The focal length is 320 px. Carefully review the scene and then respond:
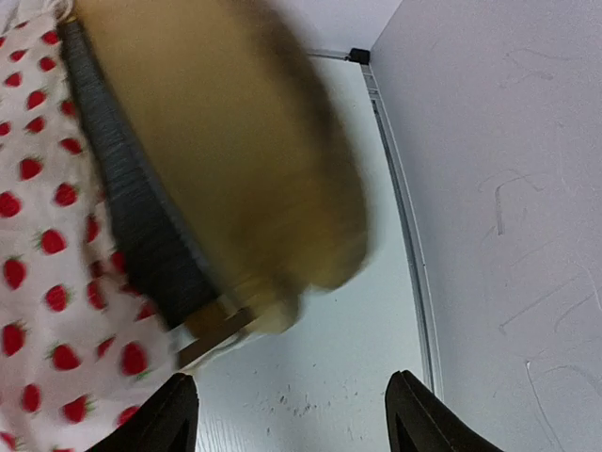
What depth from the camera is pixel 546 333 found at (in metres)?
0.208

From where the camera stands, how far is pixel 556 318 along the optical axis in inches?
7.84

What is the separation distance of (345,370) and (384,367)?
4.3cm

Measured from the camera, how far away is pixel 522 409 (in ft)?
0.712

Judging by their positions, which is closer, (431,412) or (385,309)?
(431,412)

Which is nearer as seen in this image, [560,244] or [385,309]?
[560,244]

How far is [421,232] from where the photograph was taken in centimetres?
36.3

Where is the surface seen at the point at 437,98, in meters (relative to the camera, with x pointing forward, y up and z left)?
(0.330, 0.148, -0.166)

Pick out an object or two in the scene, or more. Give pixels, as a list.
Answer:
- headboard [235,141]

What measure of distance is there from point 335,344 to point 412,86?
323 millimetres

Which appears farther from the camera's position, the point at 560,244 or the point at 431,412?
the point at 560,244

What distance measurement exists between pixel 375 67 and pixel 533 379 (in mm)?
456

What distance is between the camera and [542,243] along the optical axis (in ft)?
0.712

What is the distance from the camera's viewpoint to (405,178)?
15.36 inches

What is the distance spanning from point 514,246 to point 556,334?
0.089m

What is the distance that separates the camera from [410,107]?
0.381m

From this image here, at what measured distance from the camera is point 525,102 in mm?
220

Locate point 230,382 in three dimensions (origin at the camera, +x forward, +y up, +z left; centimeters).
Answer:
(26.2, -13.9, 5.7)
